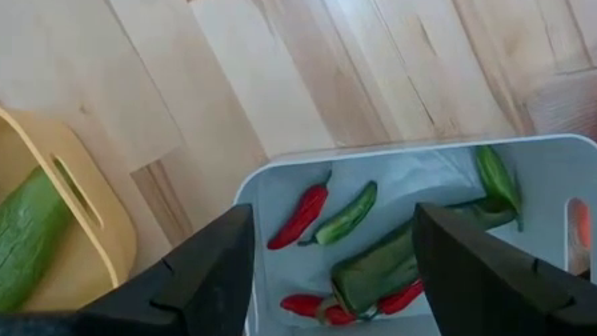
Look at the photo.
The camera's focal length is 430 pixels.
Could you estimate how far pixel 387,331 is from the camera, in centimeters? Roughly is fine. Leave out the unit.
30
For my depth test, please say which of pixel 133,187 and pixel 101,244 is the farther object.
pixel 133,187
what is distance of pixel 297,171 to the camera
(Unit: centimeters) Roughly is fine. Leave out the unit.
29
What's the z-distance of pixel 100,155 from the camera, in centimeters? Roughly is fine. Leave out the unit.
29
